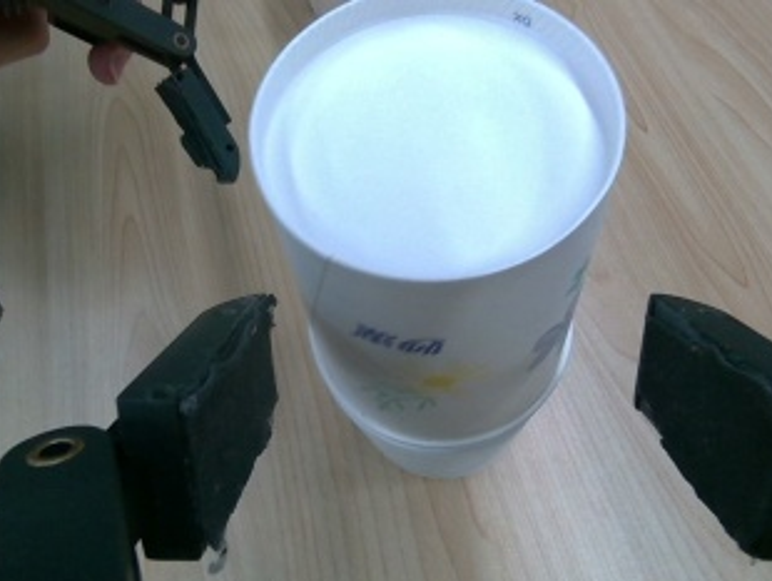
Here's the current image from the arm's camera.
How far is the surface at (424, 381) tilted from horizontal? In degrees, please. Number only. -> 79
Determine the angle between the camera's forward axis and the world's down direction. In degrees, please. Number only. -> 24
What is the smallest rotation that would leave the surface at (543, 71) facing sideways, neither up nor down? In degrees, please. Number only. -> 83
